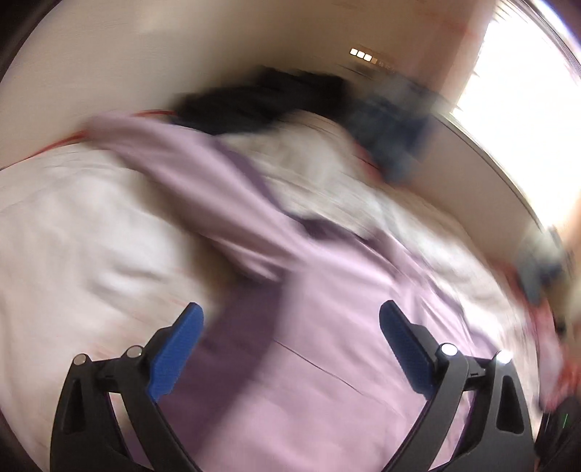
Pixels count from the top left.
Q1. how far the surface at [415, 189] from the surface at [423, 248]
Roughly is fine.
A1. 40 cm

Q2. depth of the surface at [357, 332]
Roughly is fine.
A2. 29 cm

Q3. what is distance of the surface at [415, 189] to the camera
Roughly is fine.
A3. 87 cm

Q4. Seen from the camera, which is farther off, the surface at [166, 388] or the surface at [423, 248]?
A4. The surface at [423, 248]

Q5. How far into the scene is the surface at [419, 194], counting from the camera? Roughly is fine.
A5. 86 cm

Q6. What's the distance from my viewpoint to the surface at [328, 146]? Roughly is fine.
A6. 61 cm

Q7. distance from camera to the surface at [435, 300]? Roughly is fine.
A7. 42 cm

